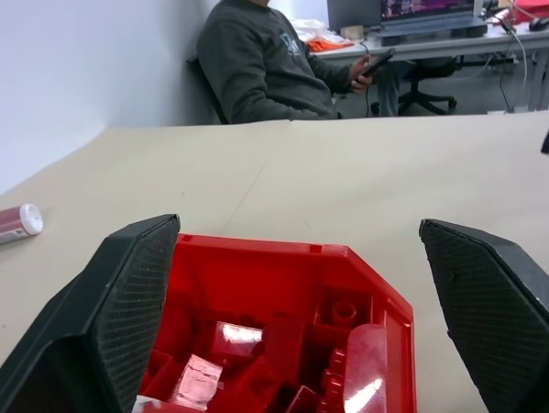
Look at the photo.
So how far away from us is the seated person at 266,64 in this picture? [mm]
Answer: 973
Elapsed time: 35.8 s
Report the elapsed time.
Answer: 35.8 s
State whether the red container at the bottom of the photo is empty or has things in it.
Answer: It has several red pieces in it.
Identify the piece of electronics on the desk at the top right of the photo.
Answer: It looks like an open laptop with its screen on.
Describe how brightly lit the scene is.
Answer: The scene is brightly lit, with shiny reflections on some of the red pieces.
